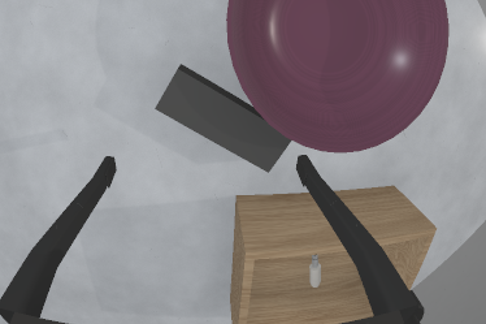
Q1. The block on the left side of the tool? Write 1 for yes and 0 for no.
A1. 0

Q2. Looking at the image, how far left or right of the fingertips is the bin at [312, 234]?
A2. Something like 8.1 centimetres to the right.

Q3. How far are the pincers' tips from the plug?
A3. I'd put it at 21.7 centimetres.

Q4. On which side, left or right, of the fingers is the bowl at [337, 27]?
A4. From what I can see, right.

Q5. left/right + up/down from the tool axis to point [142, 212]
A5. Just 5.9 centimetres to the left and 11.0 centimetres down.

